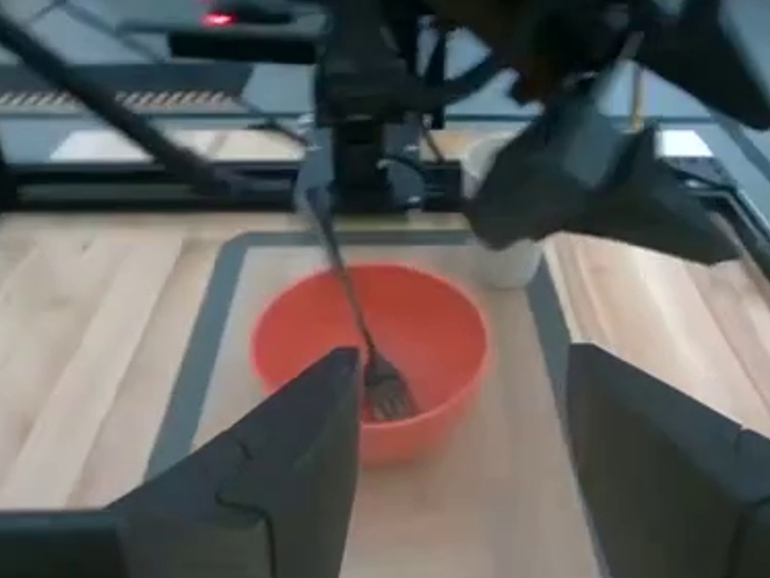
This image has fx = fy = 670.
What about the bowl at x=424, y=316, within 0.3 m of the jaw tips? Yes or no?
no

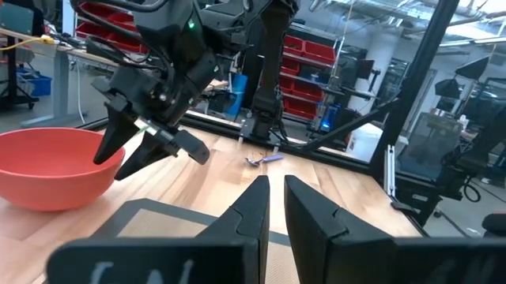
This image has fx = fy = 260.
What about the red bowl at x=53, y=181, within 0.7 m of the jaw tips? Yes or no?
yes

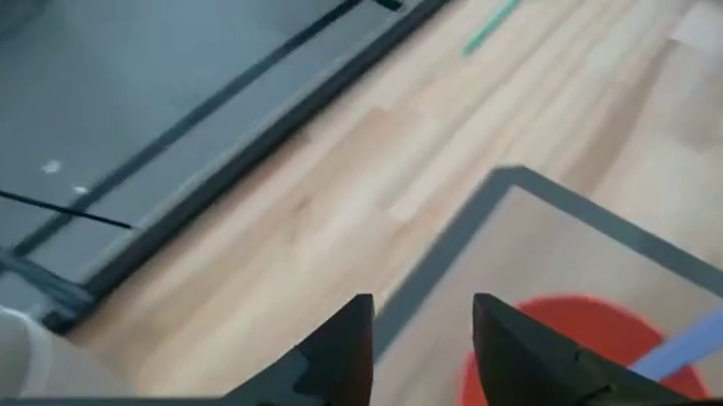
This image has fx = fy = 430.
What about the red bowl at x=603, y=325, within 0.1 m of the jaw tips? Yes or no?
no

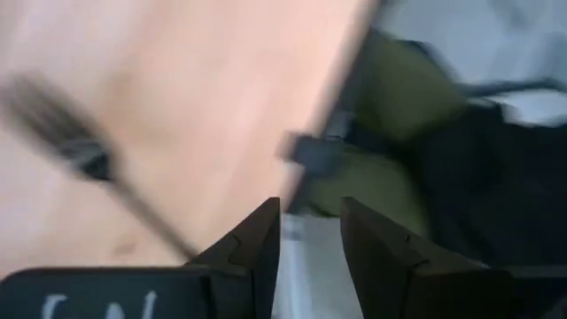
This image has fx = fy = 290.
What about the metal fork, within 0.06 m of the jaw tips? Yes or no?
no

